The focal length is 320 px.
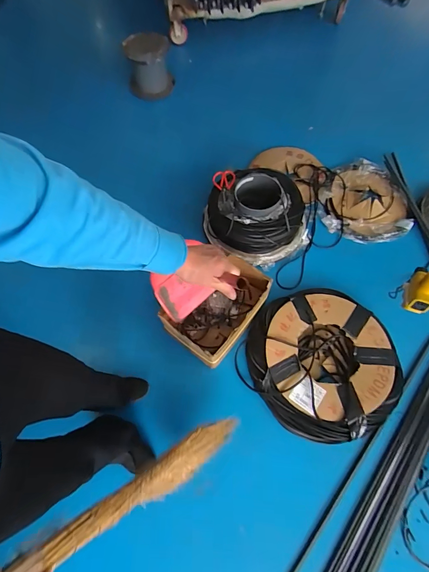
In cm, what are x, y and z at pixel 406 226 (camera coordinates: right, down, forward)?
(87.1, -27.1, 144.5)

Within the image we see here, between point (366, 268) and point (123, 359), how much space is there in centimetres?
107.8

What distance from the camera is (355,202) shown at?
1524mm

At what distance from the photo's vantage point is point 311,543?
39.60 inches

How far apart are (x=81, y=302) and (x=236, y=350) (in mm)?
623

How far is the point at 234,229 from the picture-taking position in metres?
1.336

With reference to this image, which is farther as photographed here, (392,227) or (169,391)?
(392,227)

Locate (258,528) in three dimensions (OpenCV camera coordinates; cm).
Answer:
(14.1, 77.7, 102.5)

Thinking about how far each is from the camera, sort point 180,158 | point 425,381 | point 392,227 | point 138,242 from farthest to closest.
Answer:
point 180,158
point 392,227
point 425,381
point 138,242

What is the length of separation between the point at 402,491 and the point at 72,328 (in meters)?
1.282

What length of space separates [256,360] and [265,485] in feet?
1.345

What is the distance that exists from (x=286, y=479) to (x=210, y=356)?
490 millimetres

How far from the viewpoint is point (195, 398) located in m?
1.195

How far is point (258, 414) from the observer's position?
1142 mm

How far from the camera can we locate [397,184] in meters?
1.521

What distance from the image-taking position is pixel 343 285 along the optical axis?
4.432 ft

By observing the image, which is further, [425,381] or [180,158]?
[180,158]

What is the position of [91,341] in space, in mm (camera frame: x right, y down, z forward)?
(-475, 213, 1230)

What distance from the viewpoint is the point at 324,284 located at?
136.8 centimetres

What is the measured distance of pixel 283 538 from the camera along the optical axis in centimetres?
101.3

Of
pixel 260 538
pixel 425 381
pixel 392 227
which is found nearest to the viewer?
pixel 260 538

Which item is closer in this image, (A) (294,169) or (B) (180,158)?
(A) (294,169)

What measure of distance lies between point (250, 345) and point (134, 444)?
520 mm
